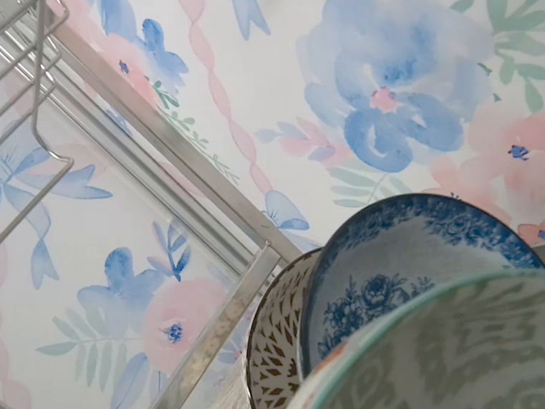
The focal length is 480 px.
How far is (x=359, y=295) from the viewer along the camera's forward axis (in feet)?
0.660

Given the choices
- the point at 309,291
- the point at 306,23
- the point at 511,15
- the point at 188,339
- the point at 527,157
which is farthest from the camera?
the point at 188,339

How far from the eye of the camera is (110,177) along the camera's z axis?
0.682m

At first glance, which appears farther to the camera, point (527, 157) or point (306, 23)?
point (306, 23)

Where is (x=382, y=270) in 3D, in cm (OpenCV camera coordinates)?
(4.7, 2.8, 20.9)

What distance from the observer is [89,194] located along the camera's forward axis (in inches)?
26.12

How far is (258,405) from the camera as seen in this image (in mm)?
199

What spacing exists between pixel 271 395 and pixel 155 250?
1.692ft

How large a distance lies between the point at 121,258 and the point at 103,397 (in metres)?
0.177

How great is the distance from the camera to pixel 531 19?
281 millimetres

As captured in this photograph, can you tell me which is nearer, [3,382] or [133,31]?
[133,31]

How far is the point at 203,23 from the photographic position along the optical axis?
43.8 centimetres

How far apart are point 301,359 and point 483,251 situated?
0.092 m

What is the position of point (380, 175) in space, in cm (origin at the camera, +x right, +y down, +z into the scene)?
(9.3, -2.1, 42.9)

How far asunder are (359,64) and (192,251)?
0.419 meters

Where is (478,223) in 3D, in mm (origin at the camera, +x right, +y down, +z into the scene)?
(85, 9, 203)

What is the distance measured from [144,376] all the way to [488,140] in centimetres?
51.4

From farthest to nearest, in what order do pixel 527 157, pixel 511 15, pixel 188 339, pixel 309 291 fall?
1. pixel 188 339
2. pixel 527 157
3. pixel 511 15
4. pixel 309 291

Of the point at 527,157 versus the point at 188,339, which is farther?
the point at 188,339

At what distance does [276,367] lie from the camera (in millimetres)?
203

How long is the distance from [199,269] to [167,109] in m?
0.233

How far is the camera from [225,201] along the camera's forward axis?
0.281 m

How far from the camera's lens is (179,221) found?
27.91 inches
